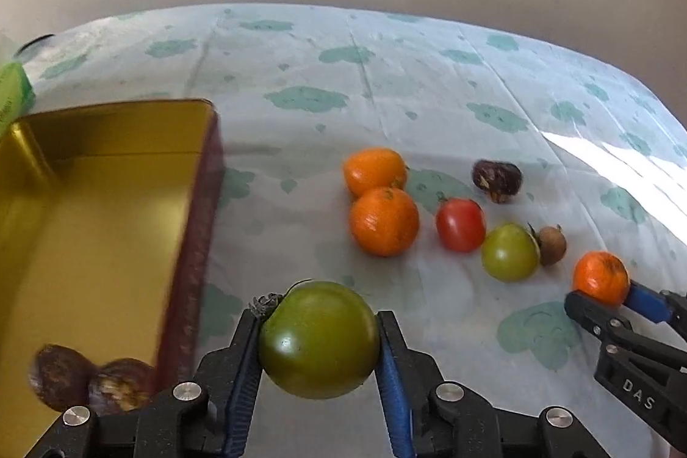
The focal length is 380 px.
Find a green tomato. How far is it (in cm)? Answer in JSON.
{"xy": [320, 339], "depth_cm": 9.7}
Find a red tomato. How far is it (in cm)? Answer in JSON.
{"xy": [462, 229], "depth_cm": 21.0}
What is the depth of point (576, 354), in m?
0.18
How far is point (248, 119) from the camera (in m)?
0.30
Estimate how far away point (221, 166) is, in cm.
24.3
